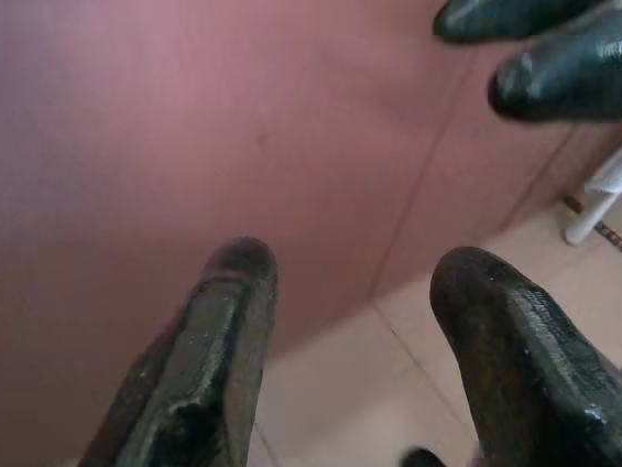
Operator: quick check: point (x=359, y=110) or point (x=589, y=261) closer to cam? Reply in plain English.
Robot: Point (x=359, y=110) is in front.
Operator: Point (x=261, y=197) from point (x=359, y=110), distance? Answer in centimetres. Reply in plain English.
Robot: I'd say 12 cm.
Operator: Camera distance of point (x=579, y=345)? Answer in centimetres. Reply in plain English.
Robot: The depth is 6 cm.
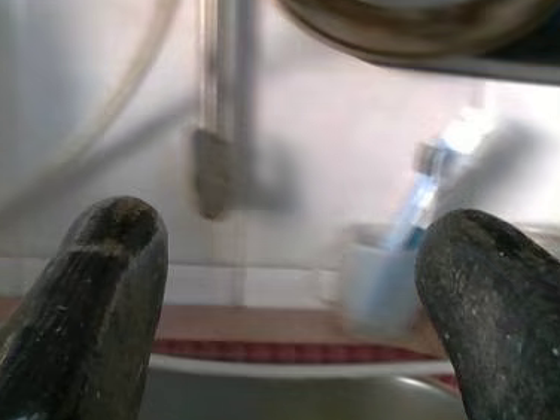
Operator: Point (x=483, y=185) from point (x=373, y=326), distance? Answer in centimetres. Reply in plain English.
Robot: I'd say 16 cm.
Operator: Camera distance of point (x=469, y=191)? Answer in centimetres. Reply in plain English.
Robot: The depth is 52 cm.
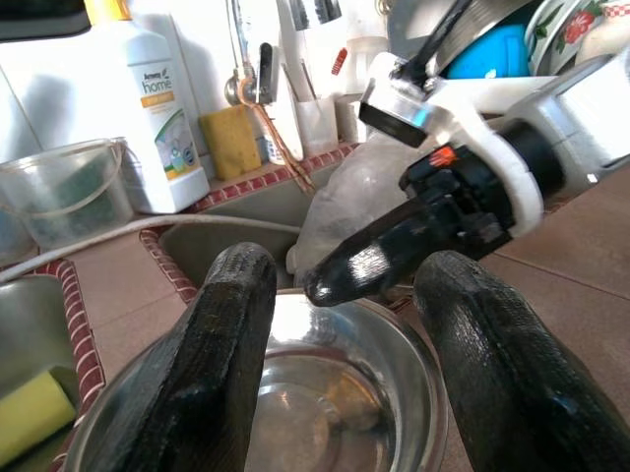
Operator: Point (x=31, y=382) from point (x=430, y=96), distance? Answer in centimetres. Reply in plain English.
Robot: I'd say 49 cm.
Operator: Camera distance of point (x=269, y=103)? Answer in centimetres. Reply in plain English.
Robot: The depth is 52 cm.
